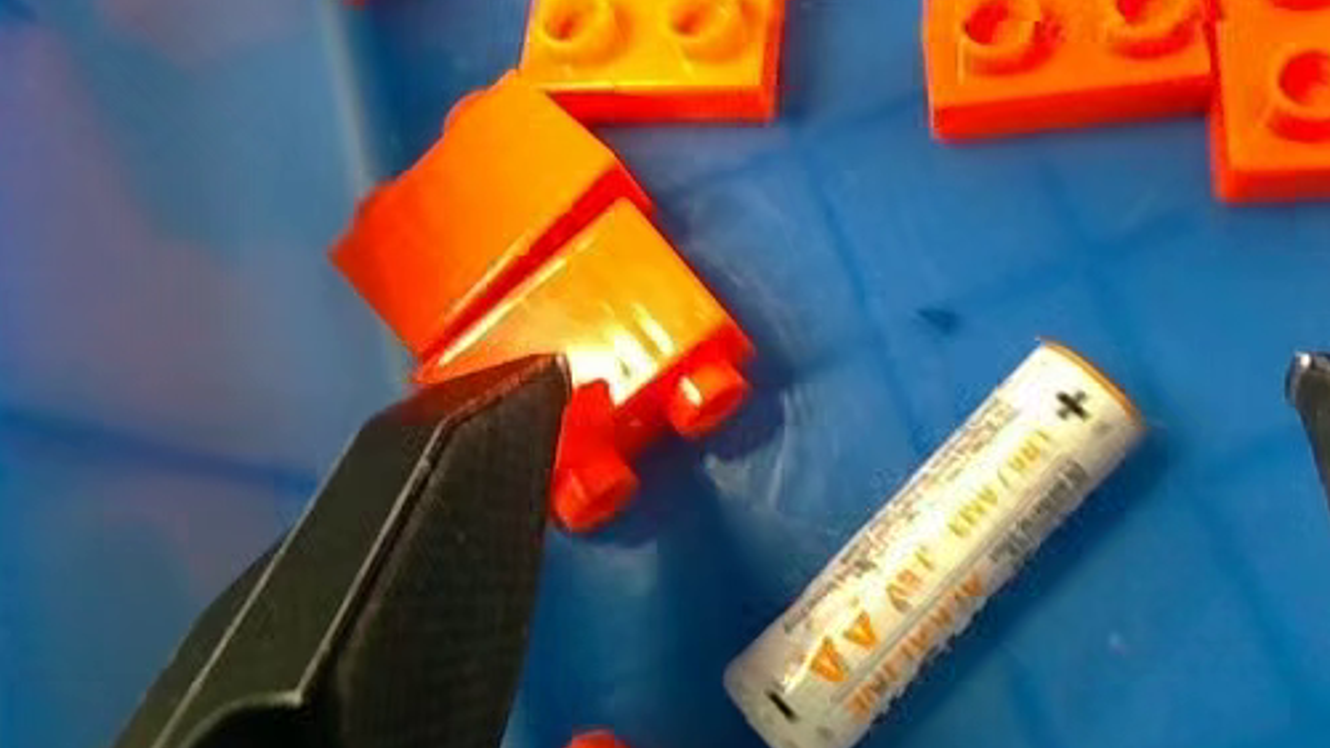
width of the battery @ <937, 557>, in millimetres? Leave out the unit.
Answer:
14
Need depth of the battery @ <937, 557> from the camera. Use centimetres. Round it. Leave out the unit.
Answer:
11
